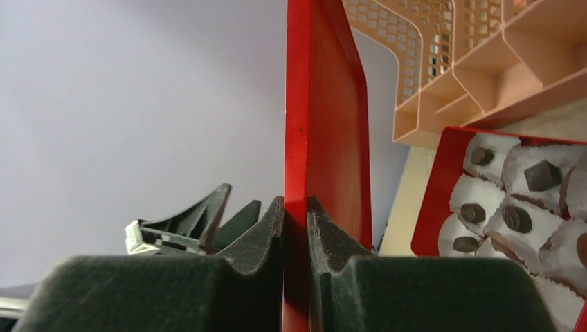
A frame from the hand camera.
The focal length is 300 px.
In terms of distance to the camera, which is greater: the spot at pixel (381,263) or the spot at pixel (257,203)?
The spot at pixel (257,203).

Less than 0.3 meters between the lens and the spot at pixel (327,171)? (yes/no)
Yes.

Is the spot at pixel (392,81) more remote from the camera than the spot at pixel (505,93)? (yes/no)
Yes.

How far is the spot at pixel (345,41) from me, looking through this camera? Give it in meters.
0.235 meters.

What distance is there between the spot at pixel (257,203) and the spot at pixel (392,81)? Give it in meters.
0.426 meters.

Give me the depth of the spot at pixel (252,138). Give it in meters.
0.682 meters.

The spot at pixel (345,41) is how far from the spot at pixel (252,138)? Give it in meters.
0.470 meters.

